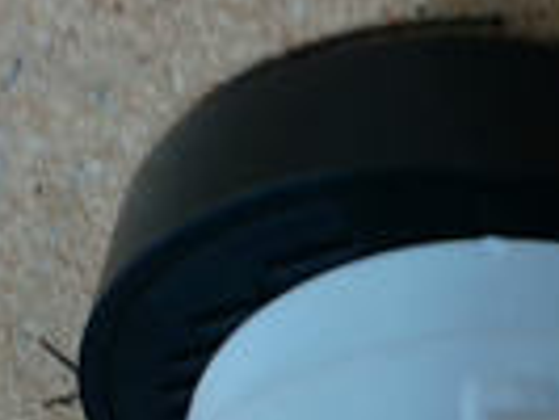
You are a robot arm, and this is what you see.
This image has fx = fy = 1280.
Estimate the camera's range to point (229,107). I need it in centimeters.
18.8 cm.
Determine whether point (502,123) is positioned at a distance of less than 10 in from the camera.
Yes.
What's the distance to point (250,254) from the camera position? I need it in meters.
0.177 m.
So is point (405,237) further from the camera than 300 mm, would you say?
No.
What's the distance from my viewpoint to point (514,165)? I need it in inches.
6.3 in.
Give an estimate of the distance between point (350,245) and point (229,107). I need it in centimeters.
3.0 cm.
